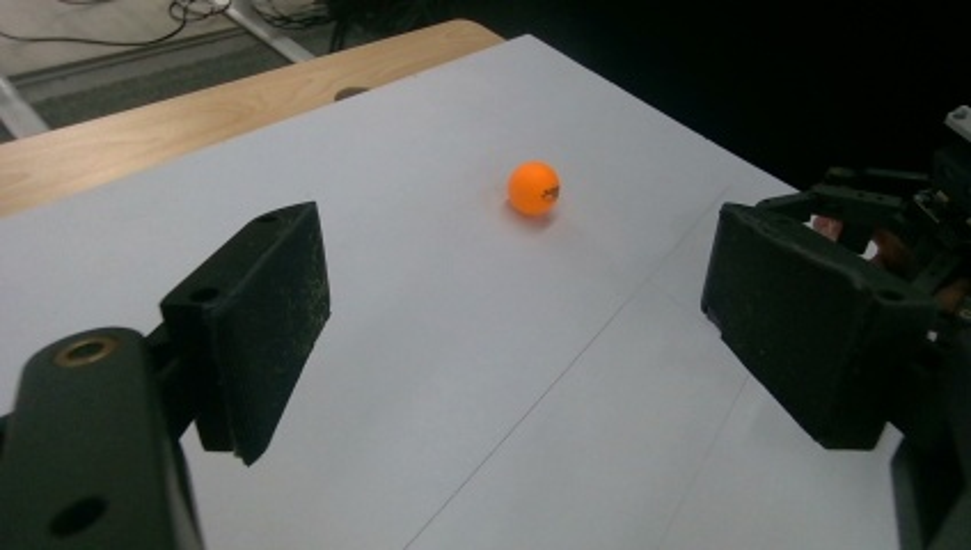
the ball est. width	0.039 m
